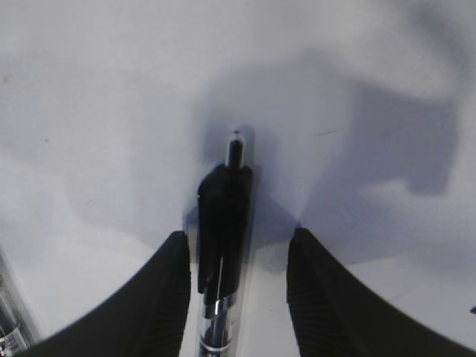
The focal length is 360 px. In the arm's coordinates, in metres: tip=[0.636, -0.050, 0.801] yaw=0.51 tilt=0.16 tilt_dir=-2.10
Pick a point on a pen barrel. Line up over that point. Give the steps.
Pen barrel: pixel (222, 245)
Going straight down, the gripper lands at: (235, 241)
Offset right in the picture ~ -0.003 m
Offset up in the picture ~ 0.007 m
Picture right, in the arm's axes = (cos(yaw), sin(yaw)) = (cos(0.51), sin(0.51)) = (0.873, 0.488)
Picture up, in the arm's axes = (-sin(yaw), cos(yaw)) = (-0.488, 0.873)
Move = offset right * picture right + offset up * picture up = -0.003 * (0.873, 0.488) + 0.007 * (-0.488, 0.873) = (-0.006, 0.005) m
Goal = tip + move = (0.636, -0.050) + (-0.006, 0.005) = (0.630, -0.045) m
Distance to move = sqrt((-0.006)**2 + 0.005**2) = 0.008 m
Lined up before moving (within 0.02 m)? 0.008 < 0.02, so yes
